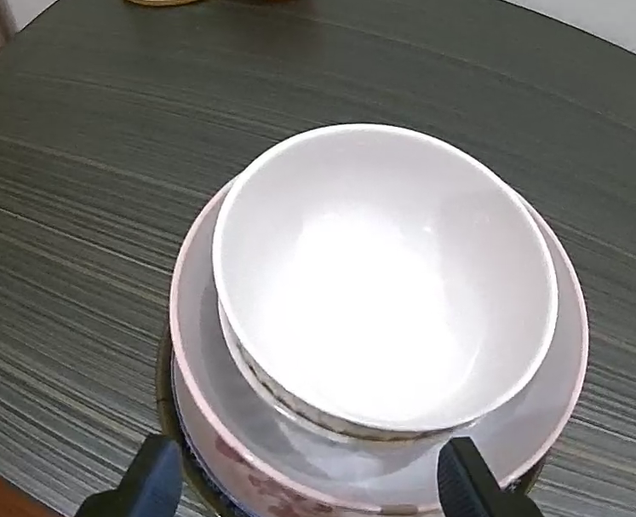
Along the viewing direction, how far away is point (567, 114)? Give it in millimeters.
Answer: About 393 millimeters.
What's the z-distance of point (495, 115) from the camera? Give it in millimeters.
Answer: 382 millimeters, roughly.
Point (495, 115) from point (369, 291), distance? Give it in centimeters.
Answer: Roughly 27 centimeters in a straight line.
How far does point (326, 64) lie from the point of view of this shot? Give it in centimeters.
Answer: Its depth is about 40 centimeters.
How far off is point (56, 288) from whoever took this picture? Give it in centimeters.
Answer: It's roughly 29 centimeters from the lens.
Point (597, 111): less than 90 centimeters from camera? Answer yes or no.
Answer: Yes.
